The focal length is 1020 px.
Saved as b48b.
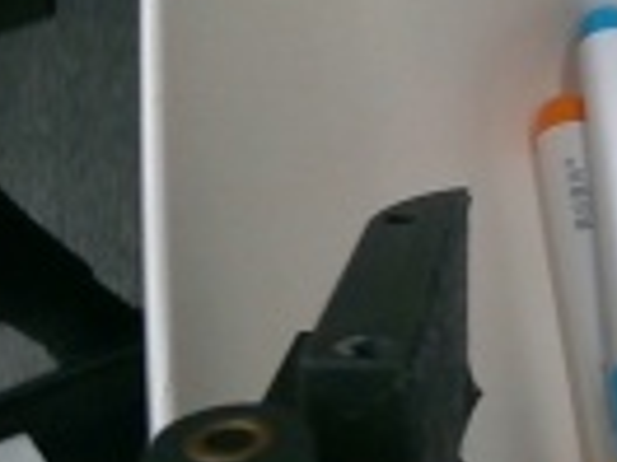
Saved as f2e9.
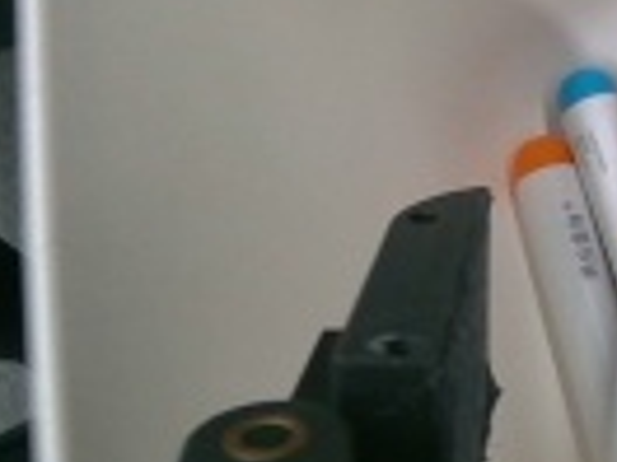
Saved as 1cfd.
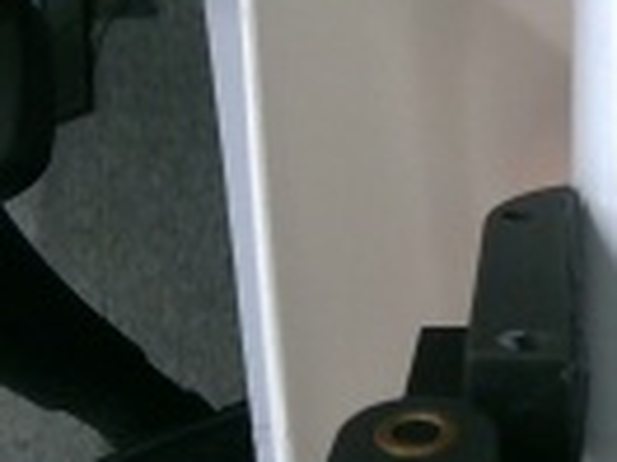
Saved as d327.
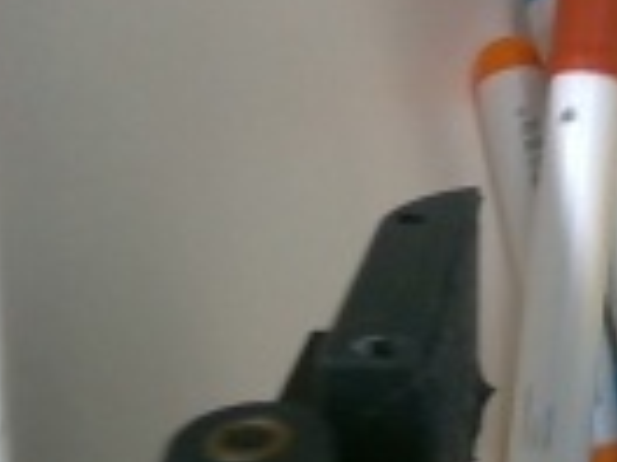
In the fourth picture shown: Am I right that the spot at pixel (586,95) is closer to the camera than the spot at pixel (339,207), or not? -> No.
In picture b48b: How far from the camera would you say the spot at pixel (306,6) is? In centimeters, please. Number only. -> 15.0
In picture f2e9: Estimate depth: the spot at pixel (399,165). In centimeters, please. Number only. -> 17.5
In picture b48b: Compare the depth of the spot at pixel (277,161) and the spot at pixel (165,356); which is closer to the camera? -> spot at pixel (165,356)
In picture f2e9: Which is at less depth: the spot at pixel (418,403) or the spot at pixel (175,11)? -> spot at pixel (418,403)
